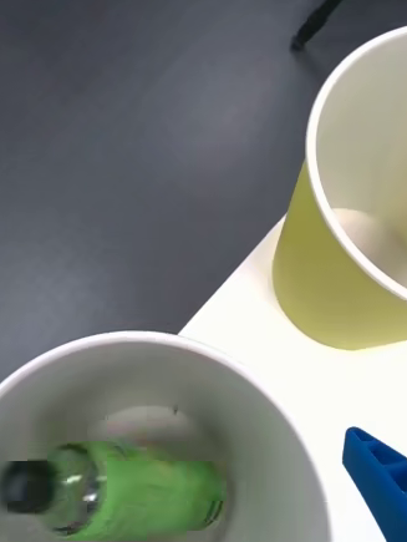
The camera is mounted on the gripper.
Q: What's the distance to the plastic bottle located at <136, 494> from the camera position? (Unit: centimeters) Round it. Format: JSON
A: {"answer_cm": 33}
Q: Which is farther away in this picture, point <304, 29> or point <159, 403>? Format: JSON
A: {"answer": "point <304, 29>"}
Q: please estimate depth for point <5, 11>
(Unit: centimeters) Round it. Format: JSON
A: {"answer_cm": 157}
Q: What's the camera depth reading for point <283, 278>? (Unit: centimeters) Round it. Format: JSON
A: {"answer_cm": 46}
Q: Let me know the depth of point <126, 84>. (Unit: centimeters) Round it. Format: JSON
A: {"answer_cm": 152}
